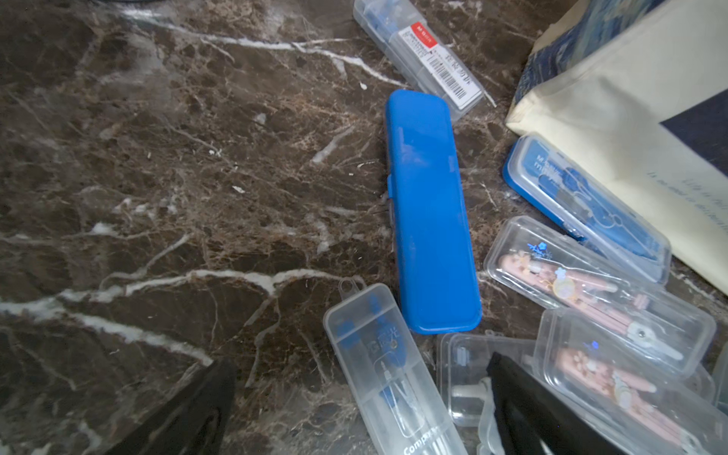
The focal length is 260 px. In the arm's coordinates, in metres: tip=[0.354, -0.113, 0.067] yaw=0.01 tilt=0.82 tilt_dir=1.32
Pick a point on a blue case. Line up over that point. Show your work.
Blue case: pixel (429, 212)
Spot straight below the gripper: (340, 355)
Error right in the image ≈ 0.057 m
Error up in the image ≈ 0.078 m
Image right, in the arm's axes = (cos(yaw), sin(yaw)) = (cos(0.01), sin(0.01)) = (1.000, 0.010)
Image up, in the arm's axes = (-sin(yaw), cos(yaw)) = (-0.010, 1.000)
Move = error right × image right + error up × image up = 0.057 × (1.000, 0.010) + 0.078 × (-0.010, 1.000) = (0.056, 0.079) m
Goal = tip + move = (0.354, -0.113) + (0.056, 0.079) = (0.410, -0.034) m
Distance to move = √(0.056² + 0.079²) = 0.097 m
Lined up already (within 0.02 m)? 0.097 ≥ 0.02, so no
